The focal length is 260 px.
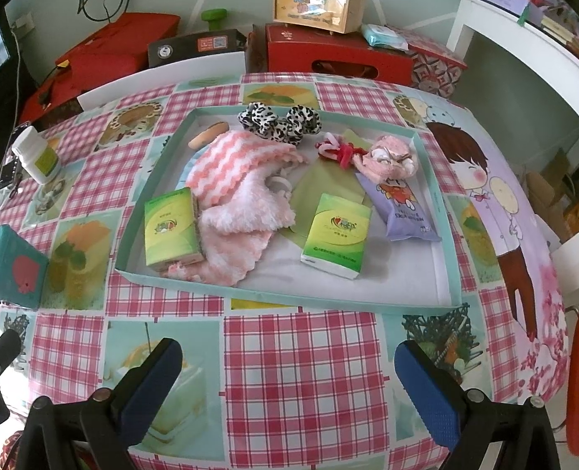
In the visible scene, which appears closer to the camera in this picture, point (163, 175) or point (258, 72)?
point (163, 175)

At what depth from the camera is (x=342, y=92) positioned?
14.52 inches

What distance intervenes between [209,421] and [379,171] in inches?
10.09

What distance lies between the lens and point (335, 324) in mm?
189

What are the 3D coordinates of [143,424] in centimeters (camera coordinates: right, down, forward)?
(-4.9, 6.1, 5.6)

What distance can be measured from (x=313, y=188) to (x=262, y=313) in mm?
131

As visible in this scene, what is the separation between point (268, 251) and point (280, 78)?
0.34 metres

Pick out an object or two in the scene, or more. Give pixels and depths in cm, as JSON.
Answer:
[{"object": "pink-and-white knitted cloth", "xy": [240, 160], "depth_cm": 21.0}, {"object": "lilac pouch", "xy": [404, 210], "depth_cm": 22.3}, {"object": "shallow teal tray", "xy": [284, 298], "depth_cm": 18.5}, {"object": "leopard-print scrunchie", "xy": [278, 122], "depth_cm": 25.1}]

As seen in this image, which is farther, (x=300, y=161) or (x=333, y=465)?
(x=300, y=161)

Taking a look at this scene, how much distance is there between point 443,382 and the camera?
64mm

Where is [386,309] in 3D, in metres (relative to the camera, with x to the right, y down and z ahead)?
(0.074, 0.055, 0.179)

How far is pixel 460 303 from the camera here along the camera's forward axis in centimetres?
16.7

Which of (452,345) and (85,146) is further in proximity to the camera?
(85,146)

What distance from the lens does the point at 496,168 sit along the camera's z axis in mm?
298

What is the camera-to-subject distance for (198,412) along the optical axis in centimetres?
14.6

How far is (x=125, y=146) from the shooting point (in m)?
0.30

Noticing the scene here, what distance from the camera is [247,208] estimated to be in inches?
7.61

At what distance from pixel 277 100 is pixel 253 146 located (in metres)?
0.18
